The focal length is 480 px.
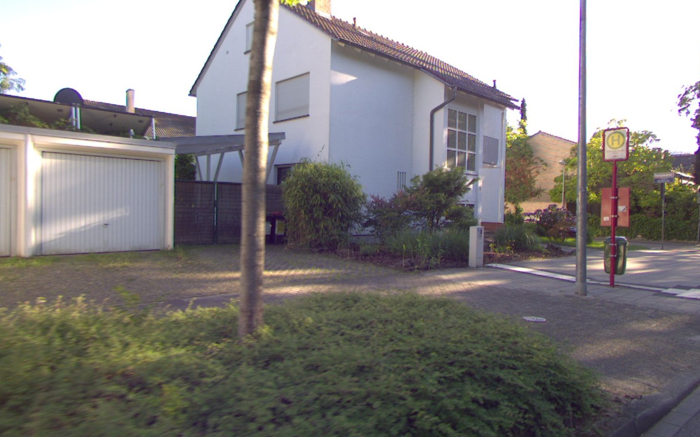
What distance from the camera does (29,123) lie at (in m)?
9.64

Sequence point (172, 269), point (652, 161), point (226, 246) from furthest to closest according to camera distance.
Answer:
point (652, 161) > point (226, 246) > point (172, 269)

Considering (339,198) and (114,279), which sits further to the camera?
(339,198)

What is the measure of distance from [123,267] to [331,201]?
5.56 m

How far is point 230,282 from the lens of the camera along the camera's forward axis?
7.91 m

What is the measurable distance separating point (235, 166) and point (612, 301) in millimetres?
14709

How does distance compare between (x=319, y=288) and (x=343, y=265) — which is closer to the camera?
(x=319, y=288)

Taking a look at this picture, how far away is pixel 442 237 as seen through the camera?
11855 millimetres

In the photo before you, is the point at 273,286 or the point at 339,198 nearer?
the point at 273,286

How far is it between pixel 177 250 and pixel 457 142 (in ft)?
35.0

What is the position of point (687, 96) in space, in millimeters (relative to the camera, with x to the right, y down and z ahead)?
(21807, -7598, 30847)

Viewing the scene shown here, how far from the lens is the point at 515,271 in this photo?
34.8ft

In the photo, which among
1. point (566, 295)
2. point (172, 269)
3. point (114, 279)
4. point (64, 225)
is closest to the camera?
point (114, 279)

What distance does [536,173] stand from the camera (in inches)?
1463

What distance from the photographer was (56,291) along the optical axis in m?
6.67

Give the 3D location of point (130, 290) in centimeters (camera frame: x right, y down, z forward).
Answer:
(-321, 101, 693)

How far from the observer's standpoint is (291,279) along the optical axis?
8523 millimetres

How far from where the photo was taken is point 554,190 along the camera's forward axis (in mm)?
32490

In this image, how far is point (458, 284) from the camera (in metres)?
8.84

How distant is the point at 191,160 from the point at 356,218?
36.5 ft

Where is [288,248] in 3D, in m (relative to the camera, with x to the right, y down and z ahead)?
(-1.63, 0.77, 12.64)

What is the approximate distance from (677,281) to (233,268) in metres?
9.10

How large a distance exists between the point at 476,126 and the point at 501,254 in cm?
697
